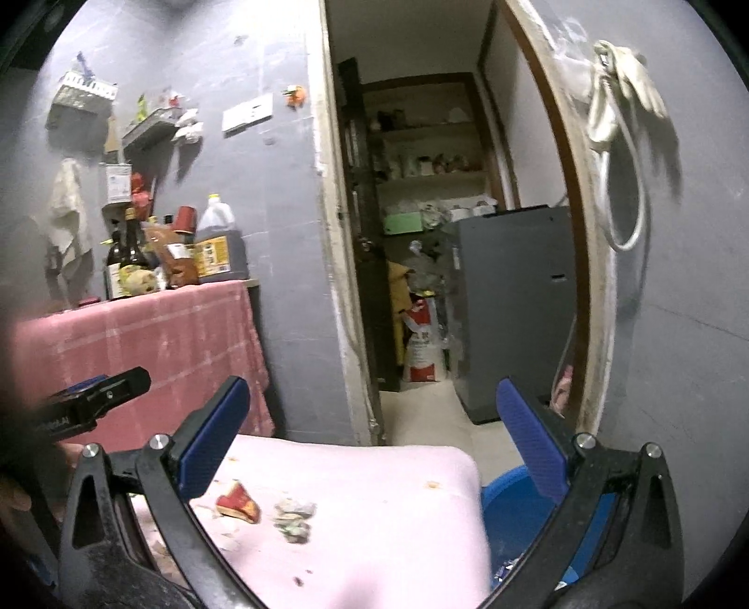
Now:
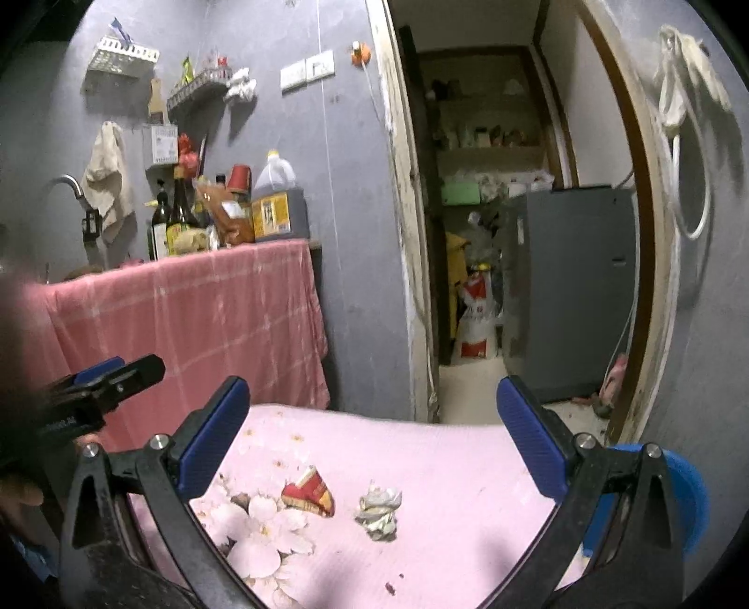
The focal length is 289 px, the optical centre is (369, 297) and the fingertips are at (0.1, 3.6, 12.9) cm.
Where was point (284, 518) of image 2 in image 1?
[219, 524]
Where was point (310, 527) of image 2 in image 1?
[239, 531]
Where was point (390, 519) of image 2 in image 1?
[300, 524]
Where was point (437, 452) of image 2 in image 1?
[354, 470]
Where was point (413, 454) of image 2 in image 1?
[330, 472]
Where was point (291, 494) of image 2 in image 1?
[222, 504]
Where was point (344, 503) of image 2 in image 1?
[268, 512]
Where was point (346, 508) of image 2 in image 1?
[269, 516]
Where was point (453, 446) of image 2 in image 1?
[369, 464]
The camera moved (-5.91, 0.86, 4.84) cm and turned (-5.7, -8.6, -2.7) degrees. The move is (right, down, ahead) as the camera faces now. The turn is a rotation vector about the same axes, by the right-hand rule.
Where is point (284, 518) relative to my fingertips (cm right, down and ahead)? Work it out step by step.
Match in image 1: (219, 524)
Lens distortion: too large to triangulate
Estimated depth ~ 20.2 cm
Right of the camera ~ -7.9 cm
Down from the camera ~ 20.6 cm
Offset = (right, down, depth) - fingertips = (-7.9, 20.6, 20.2) - (0.1, 3.6, 12.9) = (-8.0, 17.0, 7.3) cm
Between the fingers? no
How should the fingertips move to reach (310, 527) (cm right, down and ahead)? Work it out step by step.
Match in image 1: (239, 531)
Lens distortion: too large to triangulate
Estimated depth ~ 19.2 cm
Right of the camera ~ -5.2 cm
Down from the camera ~ 20.5 cm
Offset = (right, down, depth) - fingertips = (-5.2, 20.5, 19.2) - (0.1, 3.6, 12.9) = (-5.3, 16.9, 6.3) cm
Between the fingers? no
